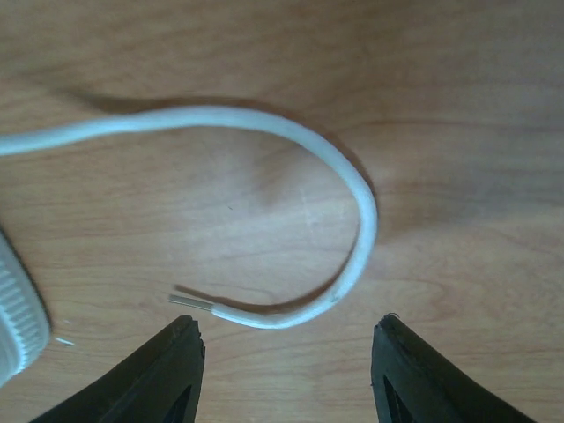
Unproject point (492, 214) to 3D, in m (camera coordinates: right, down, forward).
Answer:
(0.062, 0.001, 0.101)

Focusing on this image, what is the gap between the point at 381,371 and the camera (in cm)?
8.6

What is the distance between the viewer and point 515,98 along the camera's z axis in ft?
0.278

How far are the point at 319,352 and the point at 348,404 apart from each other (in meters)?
0.039

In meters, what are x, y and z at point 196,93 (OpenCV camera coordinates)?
(-0.025, -0.034, 0.101)

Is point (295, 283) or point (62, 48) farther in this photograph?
point (295, 283)

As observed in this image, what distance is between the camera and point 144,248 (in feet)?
0.451

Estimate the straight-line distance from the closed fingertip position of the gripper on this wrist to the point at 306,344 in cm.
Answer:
5.7

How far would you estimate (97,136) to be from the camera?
11.5 cm

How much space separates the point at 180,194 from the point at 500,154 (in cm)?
9.9

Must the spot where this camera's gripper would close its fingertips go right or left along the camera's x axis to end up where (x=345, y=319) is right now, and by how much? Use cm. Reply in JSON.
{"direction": "right", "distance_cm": 2.3}

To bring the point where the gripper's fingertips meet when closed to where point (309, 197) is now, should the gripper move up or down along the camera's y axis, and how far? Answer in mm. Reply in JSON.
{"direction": "up", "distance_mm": 38}

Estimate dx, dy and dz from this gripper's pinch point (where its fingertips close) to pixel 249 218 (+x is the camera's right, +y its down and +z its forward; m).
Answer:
(-0.012, -0.031, 0.024)

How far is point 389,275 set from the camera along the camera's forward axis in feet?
0.393

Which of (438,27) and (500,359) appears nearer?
(438,27)

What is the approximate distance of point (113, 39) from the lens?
0.097 m

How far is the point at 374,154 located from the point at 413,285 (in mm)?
51

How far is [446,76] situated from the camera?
85mm

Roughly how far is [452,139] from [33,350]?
20.7 centimetres

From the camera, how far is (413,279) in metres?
0.119

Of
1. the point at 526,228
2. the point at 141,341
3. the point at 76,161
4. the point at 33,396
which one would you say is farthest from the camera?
the point at 33,396

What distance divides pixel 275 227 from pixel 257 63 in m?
0.053

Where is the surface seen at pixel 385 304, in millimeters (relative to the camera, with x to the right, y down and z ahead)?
(38, 34, 127)

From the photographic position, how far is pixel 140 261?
141 mm

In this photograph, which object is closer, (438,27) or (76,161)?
(438,27)

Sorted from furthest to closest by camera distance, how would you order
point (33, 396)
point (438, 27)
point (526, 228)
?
point (33, 396) → point (526, 228) → point (438, 27)

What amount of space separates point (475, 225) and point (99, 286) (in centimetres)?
15.4
